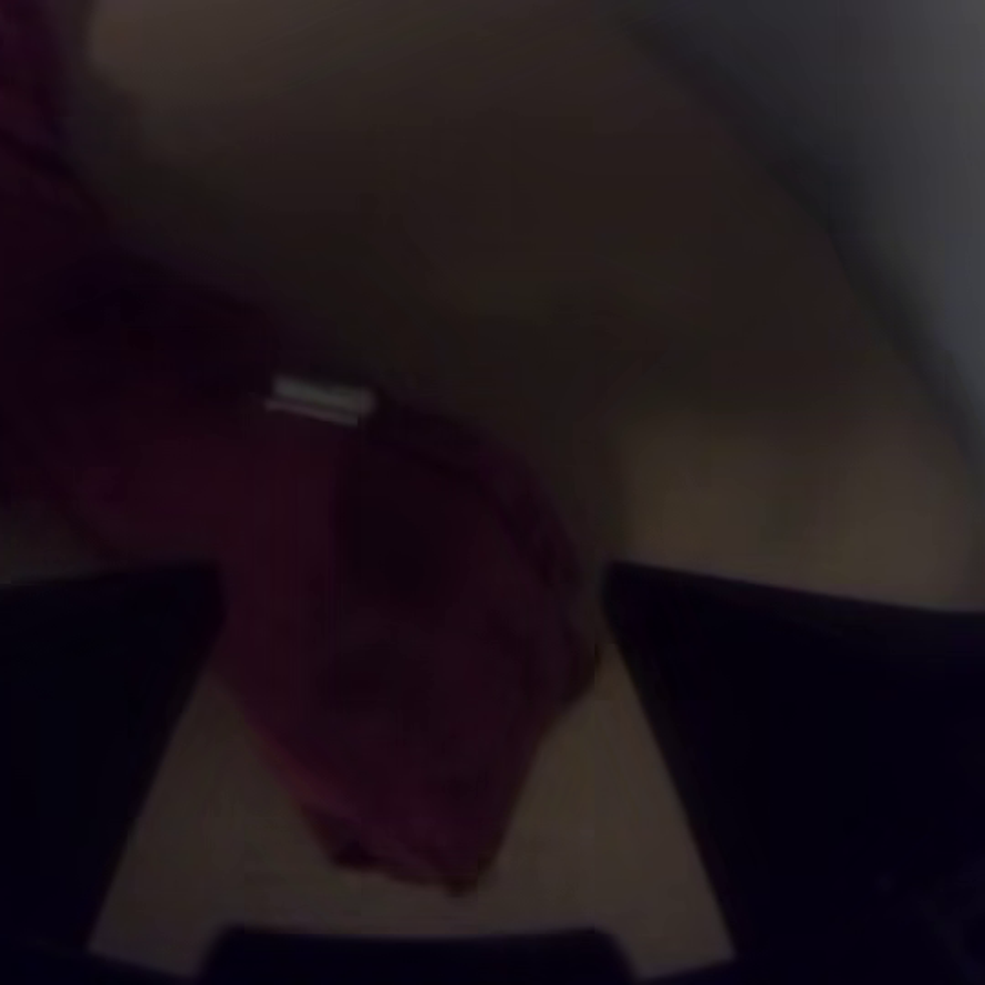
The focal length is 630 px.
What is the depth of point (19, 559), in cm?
17.8
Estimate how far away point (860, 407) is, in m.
0.289
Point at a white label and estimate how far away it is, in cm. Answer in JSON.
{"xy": [323, 398], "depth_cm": 21.8}
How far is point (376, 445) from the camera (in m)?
0.216
